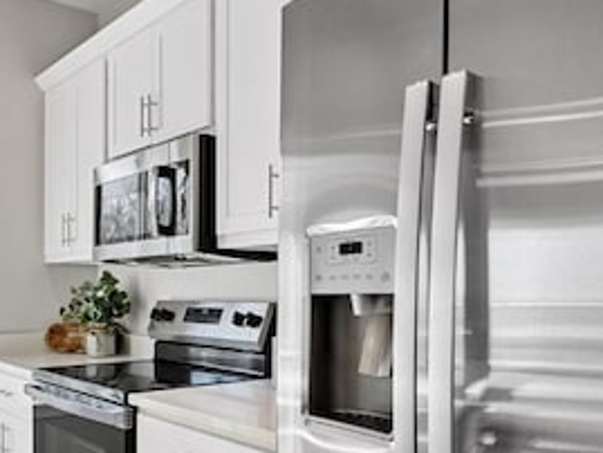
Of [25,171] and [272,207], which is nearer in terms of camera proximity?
[272,207]

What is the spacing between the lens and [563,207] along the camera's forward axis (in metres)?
0.89

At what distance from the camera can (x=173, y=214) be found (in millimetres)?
2415

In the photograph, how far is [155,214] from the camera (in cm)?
249

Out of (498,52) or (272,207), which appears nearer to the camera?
(498,52)

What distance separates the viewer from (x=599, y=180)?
0.86 m

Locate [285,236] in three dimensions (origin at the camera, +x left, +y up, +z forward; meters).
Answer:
(0.04, -0.03, 1.37)

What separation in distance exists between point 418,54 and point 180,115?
1.50 metres

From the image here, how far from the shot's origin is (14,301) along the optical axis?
338cm

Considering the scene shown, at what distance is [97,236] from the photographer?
294cm

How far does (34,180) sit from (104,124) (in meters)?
0.77

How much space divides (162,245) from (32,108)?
158 centimetres

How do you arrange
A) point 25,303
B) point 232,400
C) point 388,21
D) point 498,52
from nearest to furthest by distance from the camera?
point 498,52, point 388,21, point 232,400, point 25,303

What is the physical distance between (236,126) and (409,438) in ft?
4.70

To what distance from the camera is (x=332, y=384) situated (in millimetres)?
1265

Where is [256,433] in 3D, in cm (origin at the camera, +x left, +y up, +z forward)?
(11, -49, 154)

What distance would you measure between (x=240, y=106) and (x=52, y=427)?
54.5 inches

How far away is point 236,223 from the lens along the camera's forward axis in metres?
2.21

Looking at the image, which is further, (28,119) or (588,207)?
(28,119)

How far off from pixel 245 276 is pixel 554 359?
1945 mm

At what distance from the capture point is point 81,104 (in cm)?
317

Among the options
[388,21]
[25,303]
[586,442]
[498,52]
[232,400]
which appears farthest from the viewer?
[25,303]

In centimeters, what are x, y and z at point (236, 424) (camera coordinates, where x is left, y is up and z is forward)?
(16, -49, 160)
